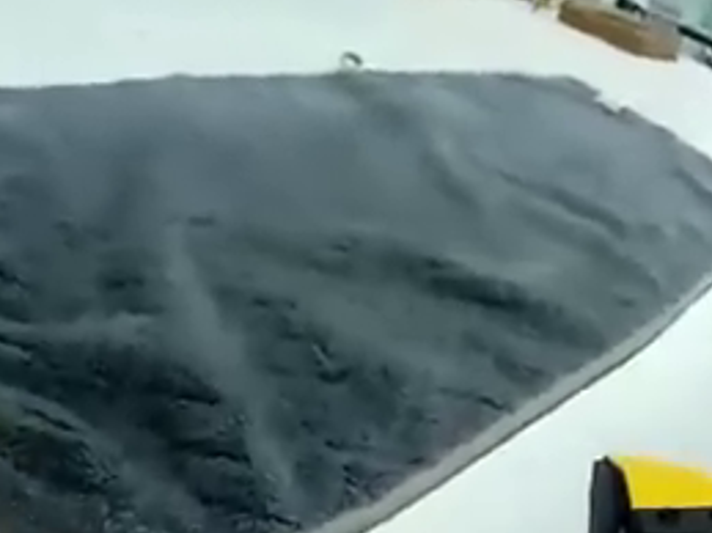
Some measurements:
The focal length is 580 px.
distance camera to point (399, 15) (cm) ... 81.2
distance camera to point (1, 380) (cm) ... 14.5
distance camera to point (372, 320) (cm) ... 21.6
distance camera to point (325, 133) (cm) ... 35.9
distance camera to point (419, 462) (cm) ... 16.8
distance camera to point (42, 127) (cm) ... 27.9
